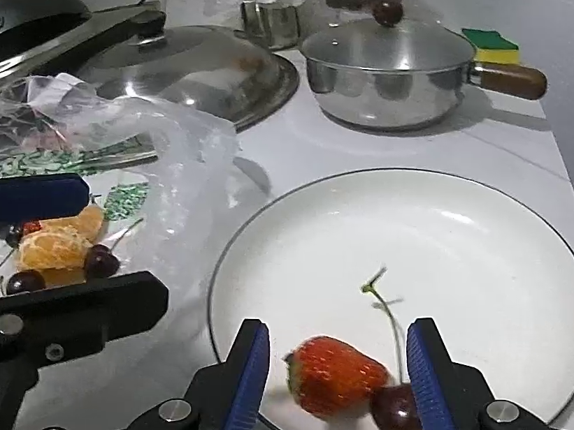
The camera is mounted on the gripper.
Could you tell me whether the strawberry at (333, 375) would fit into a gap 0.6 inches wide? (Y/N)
N
